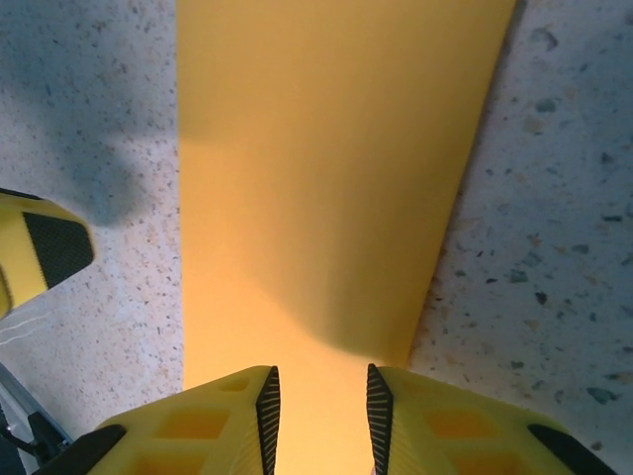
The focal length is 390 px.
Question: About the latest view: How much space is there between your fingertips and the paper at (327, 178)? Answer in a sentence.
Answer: The gap from the gripper tips to the paper at (327, 178) is around 5 cm.

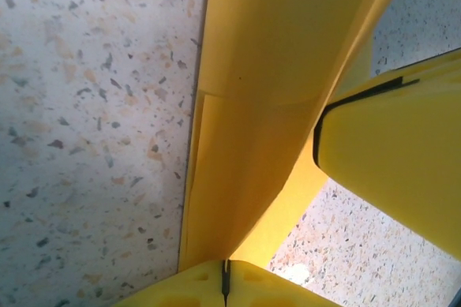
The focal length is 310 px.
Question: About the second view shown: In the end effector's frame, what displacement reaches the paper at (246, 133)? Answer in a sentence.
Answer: Along the gripper's own axes, the paper at (246, 133) is offset from the fingertips by 1 cm right, 4 cm up and 1 cm forward.

